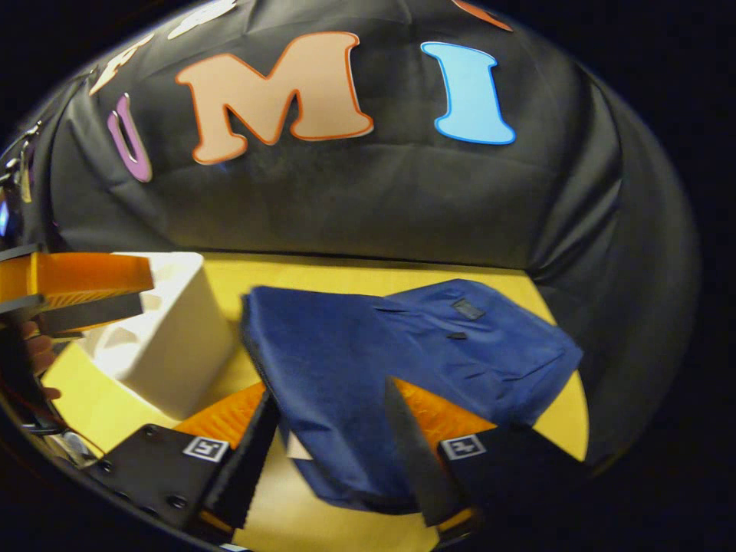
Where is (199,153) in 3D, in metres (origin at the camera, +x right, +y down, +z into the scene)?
(-0.345, -0.305, 0.370)

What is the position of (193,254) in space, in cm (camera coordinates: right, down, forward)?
(-24.5, -3.7, 28.4)

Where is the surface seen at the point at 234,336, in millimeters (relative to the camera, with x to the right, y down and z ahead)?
(-233, 122, 374)

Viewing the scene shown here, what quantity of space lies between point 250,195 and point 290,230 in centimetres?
13.4

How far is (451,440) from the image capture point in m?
0.067

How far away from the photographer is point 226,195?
0.474 meters

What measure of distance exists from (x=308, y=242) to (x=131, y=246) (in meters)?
0.573

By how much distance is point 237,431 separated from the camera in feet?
0.238

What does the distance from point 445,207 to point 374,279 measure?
0.240m

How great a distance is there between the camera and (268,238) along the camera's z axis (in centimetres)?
56.7

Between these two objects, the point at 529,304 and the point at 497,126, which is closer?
the point at 497,126

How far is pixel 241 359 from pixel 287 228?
0.349 metres

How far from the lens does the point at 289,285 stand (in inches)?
20.52

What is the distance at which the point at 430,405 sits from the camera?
0.104 metres

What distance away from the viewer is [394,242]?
55.7 cm

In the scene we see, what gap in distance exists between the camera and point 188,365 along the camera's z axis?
24.5 cm

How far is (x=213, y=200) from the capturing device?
47.9 centimetres

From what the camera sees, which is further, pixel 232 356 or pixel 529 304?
pixel 529 304

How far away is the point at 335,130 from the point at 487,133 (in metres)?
0.304

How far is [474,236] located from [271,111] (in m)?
0.524
